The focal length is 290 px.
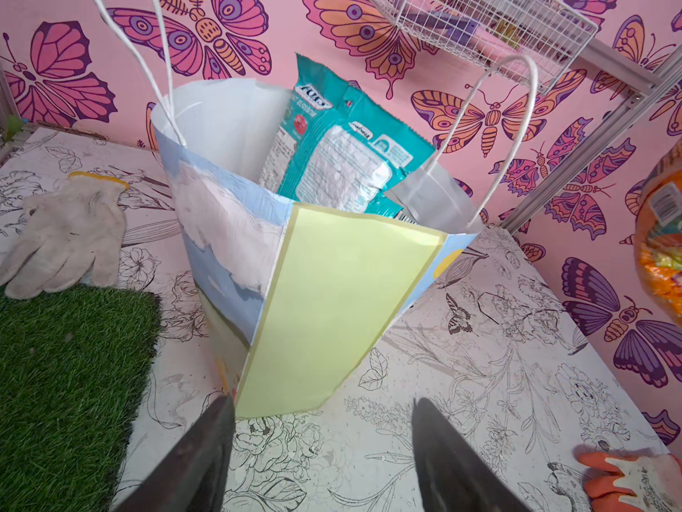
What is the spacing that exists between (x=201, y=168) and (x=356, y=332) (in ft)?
0.518

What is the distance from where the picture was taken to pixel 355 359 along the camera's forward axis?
0.267 meters

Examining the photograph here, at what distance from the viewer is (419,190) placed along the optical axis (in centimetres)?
28.9

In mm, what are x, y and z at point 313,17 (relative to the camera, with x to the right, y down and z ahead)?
(-46, -364, 458)

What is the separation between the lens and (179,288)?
1.233 ft

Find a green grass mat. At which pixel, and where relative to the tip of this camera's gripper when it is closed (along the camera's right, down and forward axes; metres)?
(17, 376), offset (-0.292, 0.056, 0.152)

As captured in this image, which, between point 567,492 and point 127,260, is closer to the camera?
point 127,260

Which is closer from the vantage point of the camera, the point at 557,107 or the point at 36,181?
the point at 36,181

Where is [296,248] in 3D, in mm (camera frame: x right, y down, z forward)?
(-27, -5, 168)

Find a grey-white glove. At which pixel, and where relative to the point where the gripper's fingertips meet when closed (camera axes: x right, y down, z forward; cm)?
[61, 239], offset (-34.5, -6.8, 24.2)

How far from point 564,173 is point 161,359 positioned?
3.239 feet

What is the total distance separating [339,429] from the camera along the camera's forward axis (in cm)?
35.2

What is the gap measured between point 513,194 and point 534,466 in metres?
0.654

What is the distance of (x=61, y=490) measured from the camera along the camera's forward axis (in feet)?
0.728

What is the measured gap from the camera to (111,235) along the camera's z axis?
0.374 m

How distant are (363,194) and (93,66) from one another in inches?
21.53

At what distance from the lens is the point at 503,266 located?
2.471 ft

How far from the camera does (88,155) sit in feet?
1.473

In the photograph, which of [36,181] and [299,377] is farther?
[36,181]

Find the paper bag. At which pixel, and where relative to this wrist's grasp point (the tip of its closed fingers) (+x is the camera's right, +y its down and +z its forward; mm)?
(340, 301), offset (6, -19, 112)
